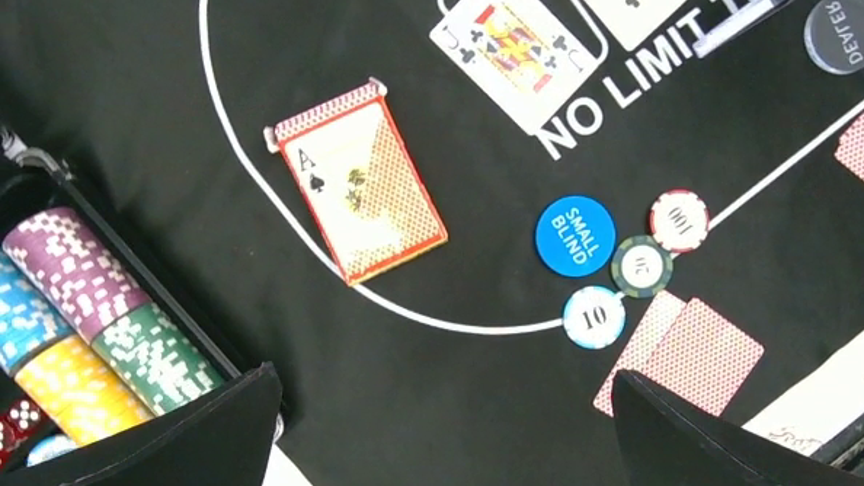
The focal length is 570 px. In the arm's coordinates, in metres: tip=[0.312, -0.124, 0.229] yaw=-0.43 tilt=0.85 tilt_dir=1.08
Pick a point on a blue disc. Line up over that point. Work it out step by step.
Blue disc: pixel (576, 236)
Going straight down, the gripper lands at: (436, 330)
Offset right in the image ≈ 0.087 m
Offset up in the image ≈ 0.059 m
Image right, in the arm's axes = (cos(yaw), sin(yaw)) = (cos(-0.43), sin(-0.43)) = (0.909, -0.417)
Image up, in the arm's axes = (-sin(yaw), cos(yaw)) = (0.417, 0.909)
Move = offset right · image right + offset up · image up = 0.087 · (0.909, -0.417) + 0.059 · (0.417, 0.909) = (0.104, 0.017) m
Goal = tip + move = (0.312, -0.124) + (0.104, 0.017) = (0.416, -0.107) m
Distance to move = √(0.104² + 0.017²) = 0.105 m
Already lined up (within 0.02 m)? 0.105 ≥ 0.02, so no
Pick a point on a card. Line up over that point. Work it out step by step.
Card: pixel (512, 47)
Going straight down, the gripper lands at: (436, 330)
Offset right in the image ≈ 0.047 m
Offset up in the image ≈ 0.175 m
Image right, in the arm's axes = (cos(yaw), sin(yaw)) = (cos(-0.43), sin(-0.43)) = (0.909, -0.417)
Image up, in the arm's axes = (-sin(yaw), cos(yaw)) = (0.417, 0.909)
Move = offset right · image right + offset up · image up = 0.047 · (0.909, -0.417) + 0.175 · (0.417, 0.909) = (0.116, 0.139) m
Goal = tip + move = (0.312, -0.124) + (0.116, 0.139) = (0.428, 0.015) m
Distance to move = √(0.116² + 0.139²) = 0.181 m
Already lined up (within 0.02 m)? 0.181 ≥ 0.02, so no
